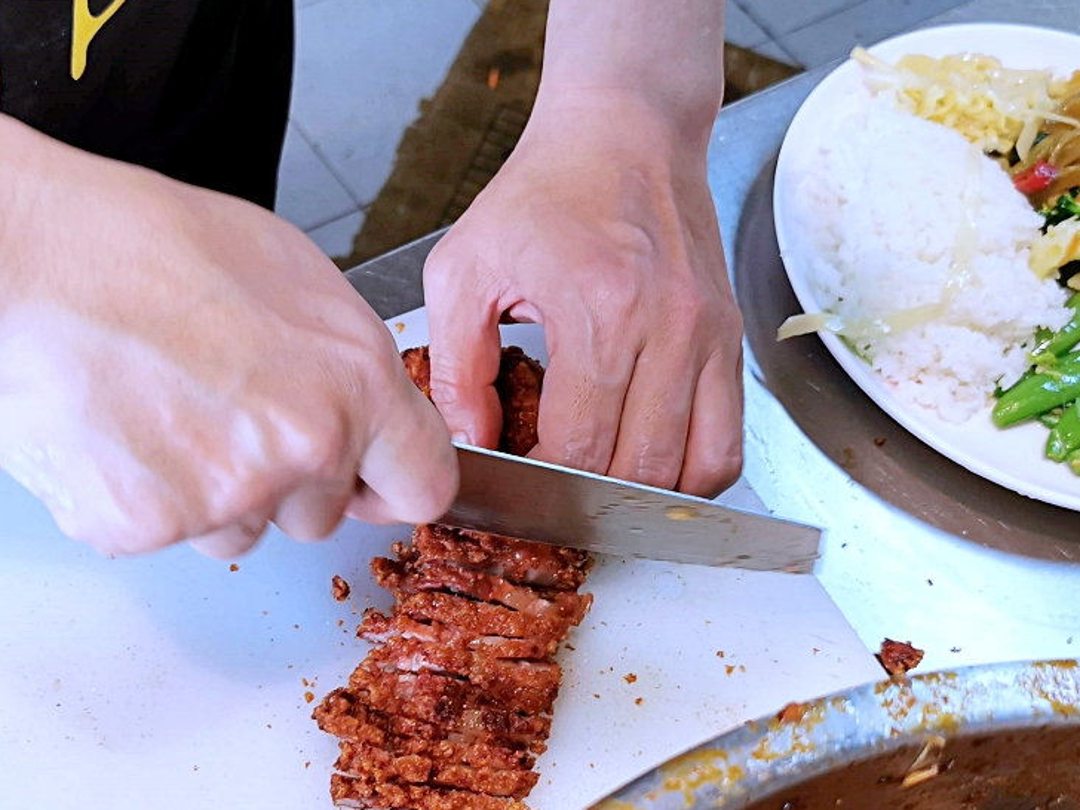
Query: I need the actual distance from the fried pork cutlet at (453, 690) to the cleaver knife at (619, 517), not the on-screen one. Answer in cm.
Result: 8.9
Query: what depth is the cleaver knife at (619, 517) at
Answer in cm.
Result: 51.5
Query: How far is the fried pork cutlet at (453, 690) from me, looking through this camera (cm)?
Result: 54.1
